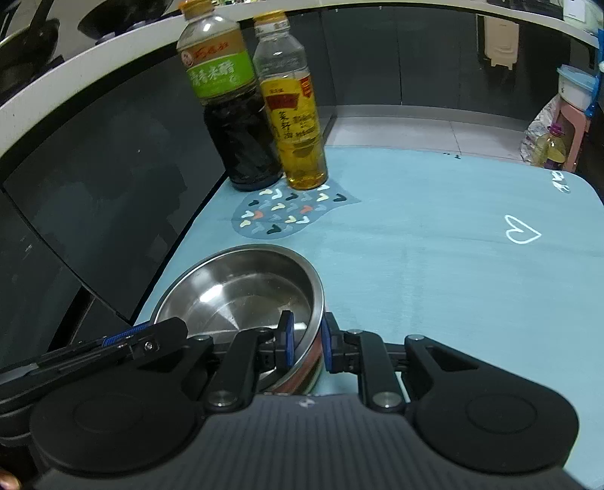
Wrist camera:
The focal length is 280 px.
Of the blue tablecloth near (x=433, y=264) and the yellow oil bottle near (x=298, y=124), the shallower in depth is the blue tablecloth.
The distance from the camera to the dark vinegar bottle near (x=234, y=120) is 11.5 inches.
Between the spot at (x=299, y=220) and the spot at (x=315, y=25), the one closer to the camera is the spot at (x=299, y=220).
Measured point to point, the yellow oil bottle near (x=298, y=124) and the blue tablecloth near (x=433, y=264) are 7.7 inches apart.
